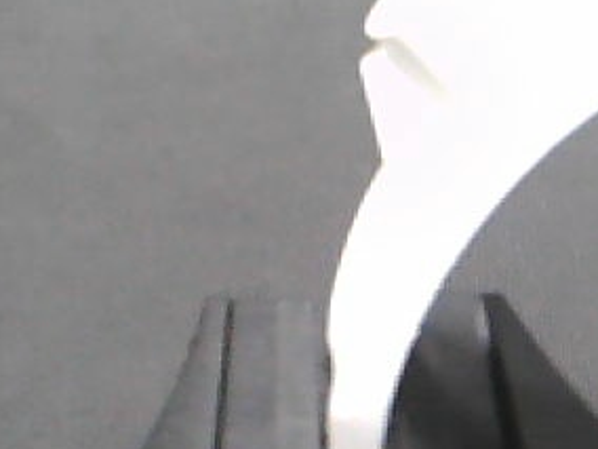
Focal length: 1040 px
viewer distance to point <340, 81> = 649 mm
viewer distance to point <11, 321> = 508 mm
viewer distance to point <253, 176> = 585 mm
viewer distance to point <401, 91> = 108 mm
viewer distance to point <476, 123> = 96 mm
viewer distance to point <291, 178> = 584 mm
